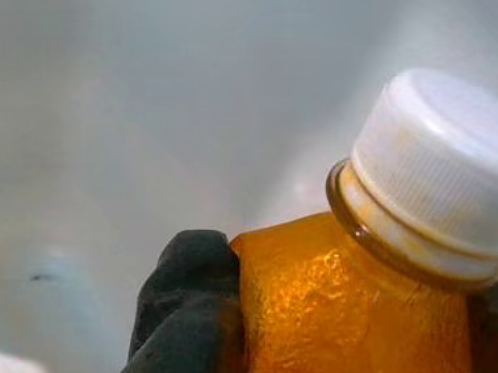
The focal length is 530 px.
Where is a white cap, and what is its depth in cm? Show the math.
Location: (459, 174)
Opposite edges: (398, 248), (497, 100)
Apparent size = sqrt((497 - 398)^2 + (248 - 100)^2) = 178 px
Real size: about 2.5 cm
Distance from the camera = focal length * real size / apparent size = 530 * 2.5 / 178 = 7.4 cm
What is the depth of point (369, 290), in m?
0.079
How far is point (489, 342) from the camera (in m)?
0.080
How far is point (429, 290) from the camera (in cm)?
8.0
